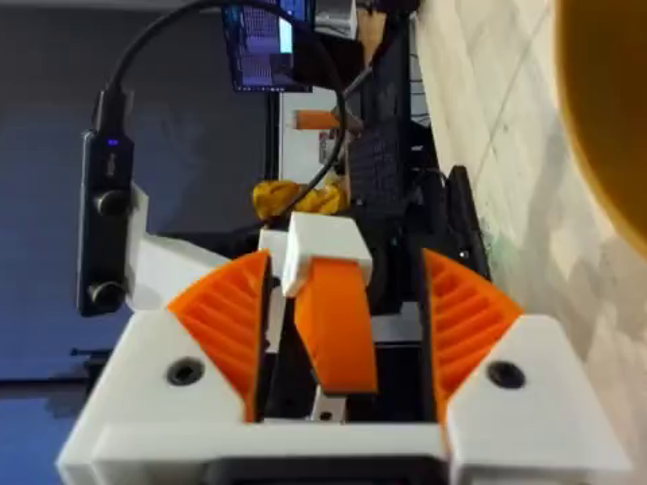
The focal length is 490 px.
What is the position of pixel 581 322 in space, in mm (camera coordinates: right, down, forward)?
(170, 53, 322)

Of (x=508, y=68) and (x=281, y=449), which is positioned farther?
(x=508, y=68)

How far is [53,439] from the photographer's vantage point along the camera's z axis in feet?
7.615

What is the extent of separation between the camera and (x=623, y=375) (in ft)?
0.925

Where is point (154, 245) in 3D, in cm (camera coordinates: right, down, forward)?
(-11.0, 0.2, 32.3)

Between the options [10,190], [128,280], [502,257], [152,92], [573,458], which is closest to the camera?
[573,458]

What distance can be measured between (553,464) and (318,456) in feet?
0.144

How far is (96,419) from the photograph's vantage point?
9.9 centimetres

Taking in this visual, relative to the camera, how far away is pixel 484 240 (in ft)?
1.598

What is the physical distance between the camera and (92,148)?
0.980 ft

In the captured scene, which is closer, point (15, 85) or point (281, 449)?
point (281, 449)

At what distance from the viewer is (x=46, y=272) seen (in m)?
2.563

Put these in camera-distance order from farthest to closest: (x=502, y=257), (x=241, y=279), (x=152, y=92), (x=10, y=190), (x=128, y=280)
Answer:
(x=152, y=92), (x=10, y=190), (x=502, y=257), (x=128, y=280), (x=241, y=279)

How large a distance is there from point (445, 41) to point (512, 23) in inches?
7.77

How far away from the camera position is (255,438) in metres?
0.097

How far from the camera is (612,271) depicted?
0.942ft

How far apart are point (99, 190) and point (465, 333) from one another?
0.862ft

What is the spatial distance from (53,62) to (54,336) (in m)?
1.633

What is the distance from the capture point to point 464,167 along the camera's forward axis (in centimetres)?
53.2

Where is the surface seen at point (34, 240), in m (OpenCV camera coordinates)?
(-1.502, -0.011, 2.596)

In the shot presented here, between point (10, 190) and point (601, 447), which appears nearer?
point (601, 447)

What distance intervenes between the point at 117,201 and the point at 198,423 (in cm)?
24.8
